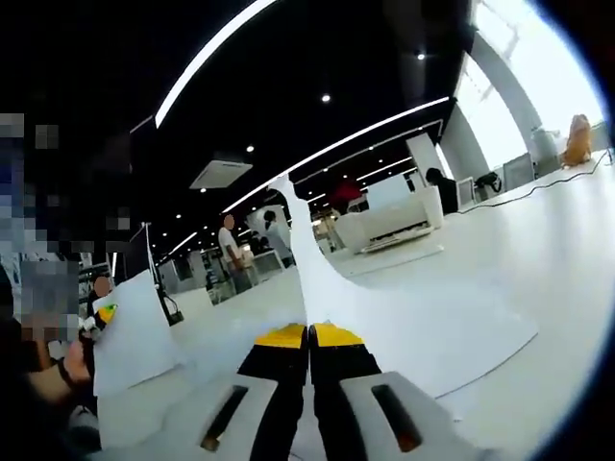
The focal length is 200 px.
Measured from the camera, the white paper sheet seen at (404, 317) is 19 cm away.
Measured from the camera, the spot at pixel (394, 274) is 36 cm away.
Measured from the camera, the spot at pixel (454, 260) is 28 cm away.
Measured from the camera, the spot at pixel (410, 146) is 471 cm away.
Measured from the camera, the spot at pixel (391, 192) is 92 cm away.
